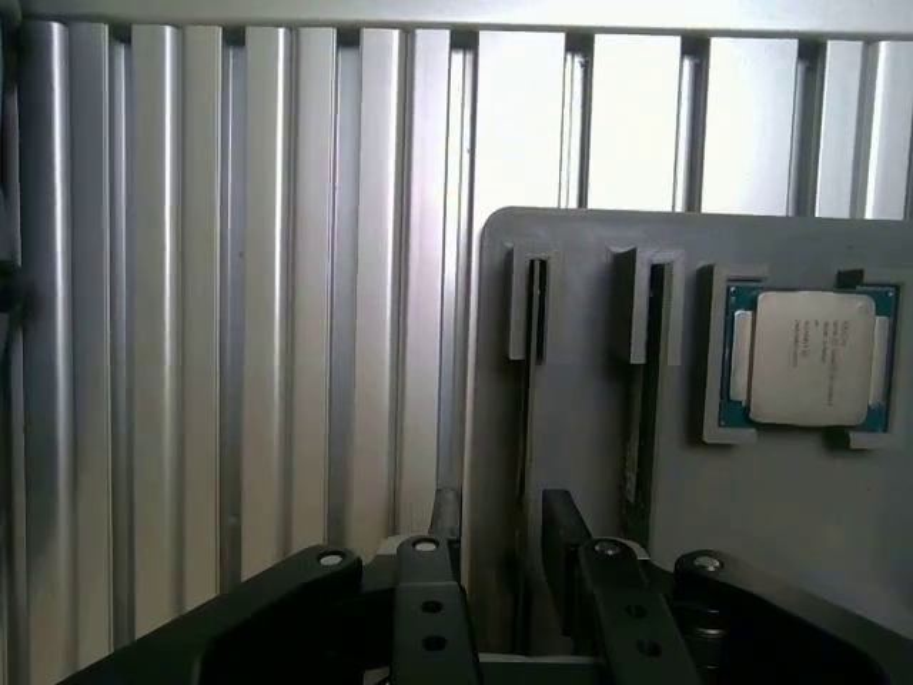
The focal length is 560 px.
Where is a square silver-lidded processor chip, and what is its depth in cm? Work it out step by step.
Pixel: (813, 334)
Edge pixels: (807, 426), (817, 292)
Size in pixels = √((817 − 807)² + (426 − 292)²) = 134 px
Physical size ≈ 4.3 cm
Depth = focal length × physical size / size in pixels = 560 × 4.3 / 134 = 18.0 cm
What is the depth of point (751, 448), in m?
0.19
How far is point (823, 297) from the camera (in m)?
0.17
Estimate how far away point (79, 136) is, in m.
0.20
